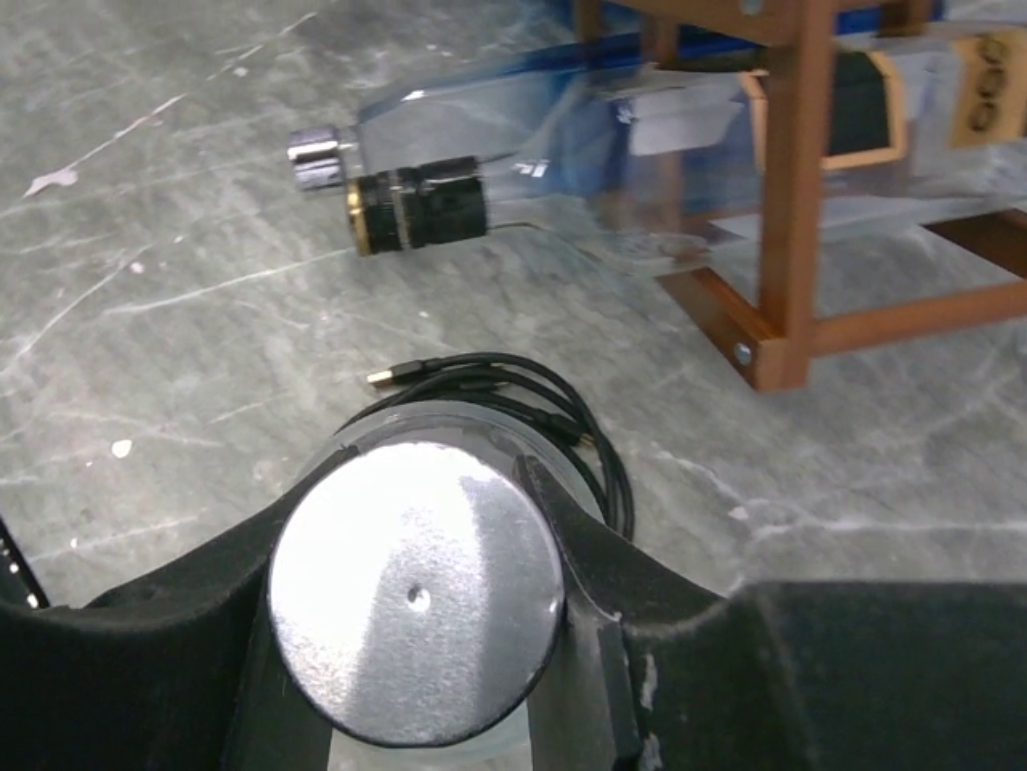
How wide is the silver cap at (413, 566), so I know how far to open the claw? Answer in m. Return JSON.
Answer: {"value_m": 0.034}
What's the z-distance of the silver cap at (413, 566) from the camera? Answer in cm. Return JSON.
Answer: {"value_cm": 7.9}
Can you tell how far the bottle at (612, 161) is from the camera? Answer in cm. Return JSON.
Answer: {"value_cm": 23.1}
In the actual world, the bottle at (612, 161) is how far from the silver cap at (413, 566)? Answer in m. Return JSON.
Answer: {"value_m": 0.187}
